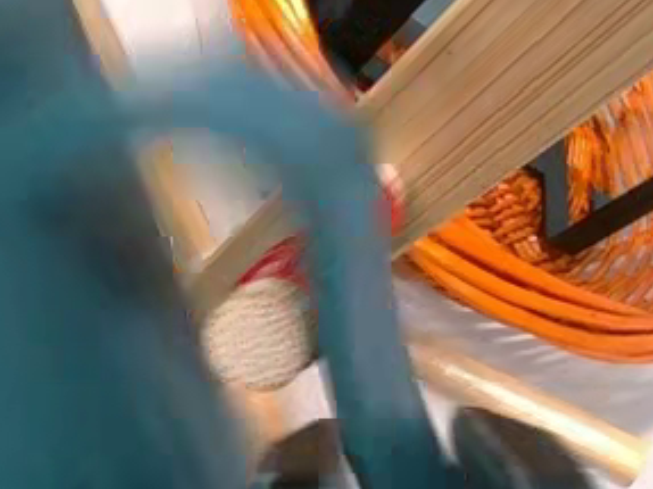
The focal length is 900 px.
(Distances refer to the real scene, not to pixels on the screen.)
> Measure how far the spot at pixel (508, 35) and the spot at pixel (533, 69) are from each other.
Approximately 7 millimetres.
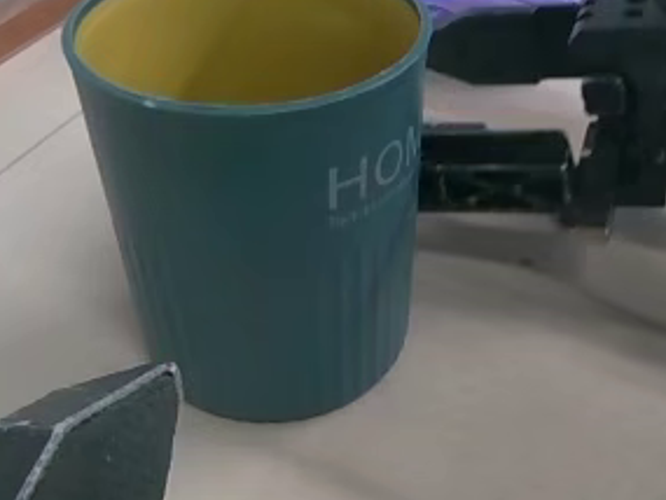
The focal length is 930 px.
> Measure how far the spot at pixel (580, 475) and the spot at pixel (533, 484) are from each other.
Approximately 12 millimetres.
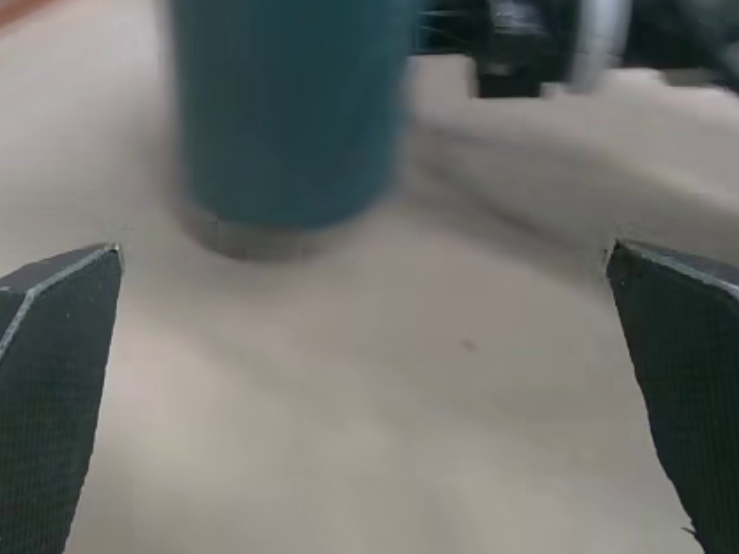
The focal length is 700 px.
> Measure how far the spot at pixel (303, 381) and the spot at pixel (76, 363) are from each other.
Approximately 127 millimetres.
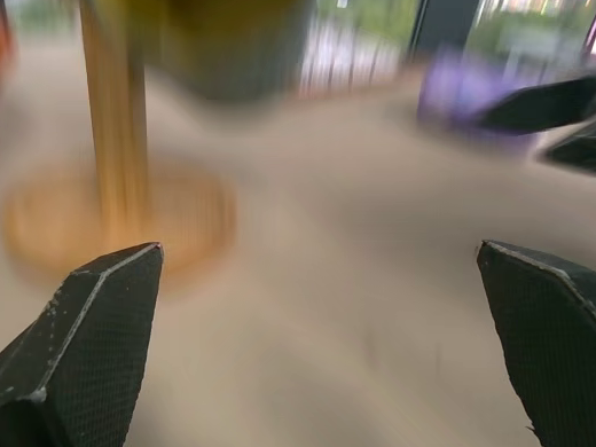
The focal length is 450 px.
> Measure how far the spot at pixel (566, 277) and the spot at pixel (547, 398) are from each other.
Approximately 20 millimetres.
